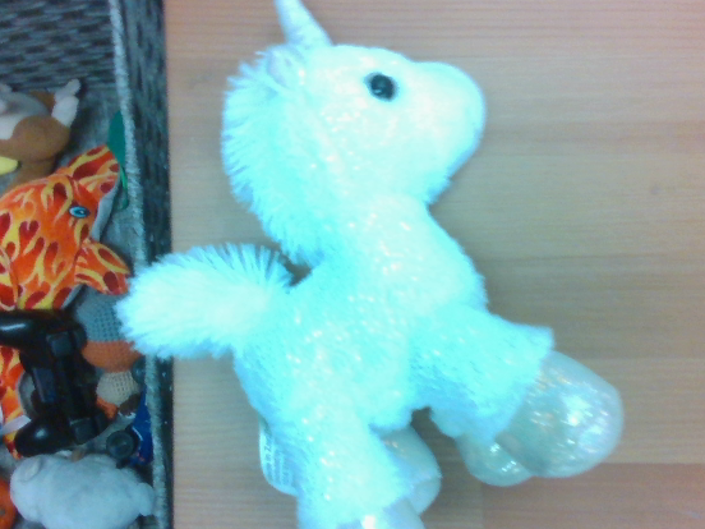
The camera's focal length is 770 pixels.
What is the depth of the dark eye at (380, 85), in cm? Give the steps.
Real span ≈ 1.1 cm
Edges: (370, 75), (392, 97)
Span in the image = sqrt((392 - 370)^2 + (97 - 75)^2) = 31 px
Depth = focal length * real span / span in the image = 770 * 1.1 / 31 = 27.3 cm
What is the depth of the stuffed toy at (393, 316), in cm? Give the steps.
Real span ≈ 17.0 cm
Edges: (223, 121), (531, 474)
Span in the image = sqrt((531 - 223)^2 + (474 - 121)^2) = 468 px
Depth = focal length * real span / span in the image = 770 * 17.0 / 468 = 28.0 cm
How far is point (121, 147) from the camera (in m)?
0.759
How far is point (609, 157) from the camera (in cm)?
33.1
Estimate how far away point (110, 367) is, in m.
0.743
